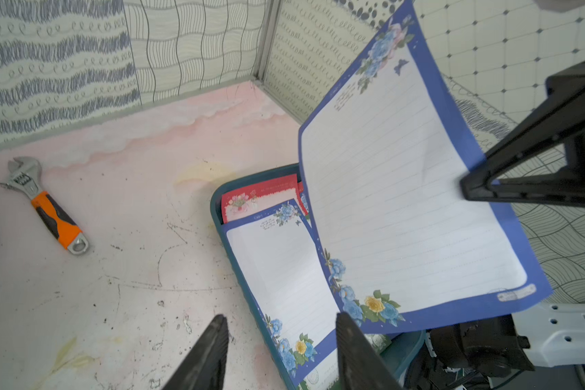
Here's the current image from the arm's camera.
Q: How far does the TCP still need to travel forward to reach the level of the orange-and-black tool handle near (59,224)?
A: approximately 22.0 cm
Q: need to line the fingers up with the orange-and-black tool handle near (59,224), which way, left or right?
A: left
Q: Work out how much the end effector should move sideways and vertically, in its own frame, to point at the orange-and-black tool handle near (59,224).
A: left: 32.4 cm, down: 9.7 cm
